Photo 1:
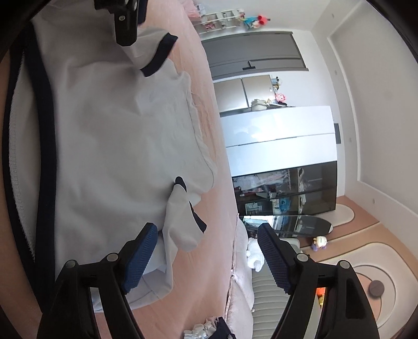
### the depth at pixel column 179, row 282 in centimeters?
24 centimetres.

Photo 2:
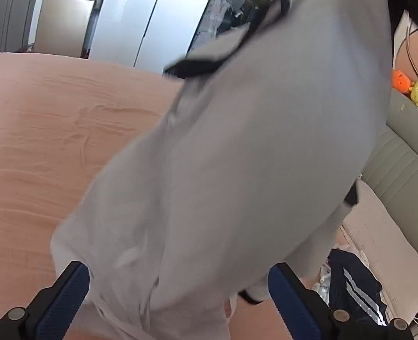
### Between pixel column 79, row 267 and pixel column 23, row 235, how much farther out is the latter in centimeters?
18 centimetres.

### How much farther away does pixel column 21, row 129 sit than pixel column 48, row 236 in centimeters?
15 centimetres.

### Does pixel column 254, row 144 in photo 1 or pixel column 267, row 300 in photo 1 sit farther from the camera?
Pixel column 254, row 144 in photo 1.

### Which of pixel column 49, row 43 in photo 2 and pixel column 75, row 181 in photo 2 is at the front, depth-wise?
Pixel column 75, row 181 in photo 2.

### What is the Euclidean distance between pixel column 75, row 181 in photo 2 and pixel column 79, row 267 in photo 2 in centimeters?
38 centimetres.

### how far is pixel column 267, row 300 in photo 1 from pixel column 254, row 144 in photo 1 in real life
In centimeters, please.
170 centimetres.

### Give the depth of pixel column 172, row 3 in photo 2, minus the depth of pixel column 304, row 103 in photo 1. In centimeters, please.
-47 centimetres.

